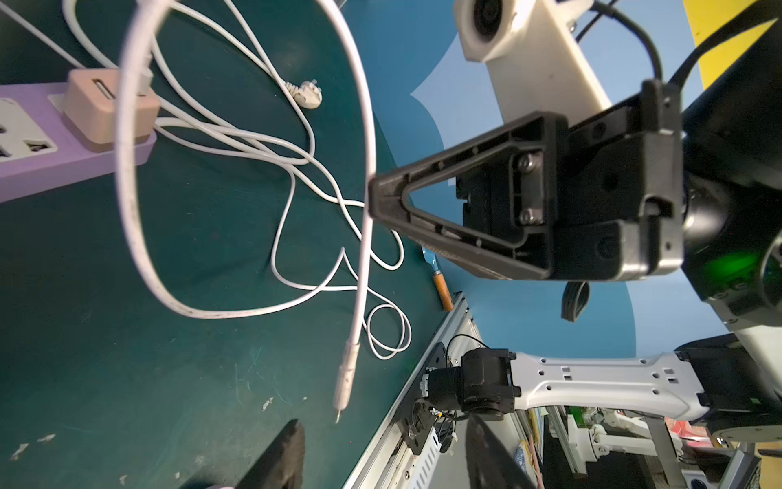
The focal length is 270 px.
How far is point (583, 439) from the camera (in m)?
1.06
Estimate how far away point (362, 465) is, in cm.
32.5
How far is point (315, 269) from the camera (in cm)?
35.2
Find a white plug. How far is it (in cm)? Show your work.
Location: (308, 95)
Opposite edges: (291, 96), (321, 93)
Size in pixels = √((321 − 291)² + (96 − 93)²) = 30 px
True size ≈ 4.4 cm
Depth = focal length × true size ÷ size in pixels = 270 × 4.4 ÷ 30 = 39.6 cm
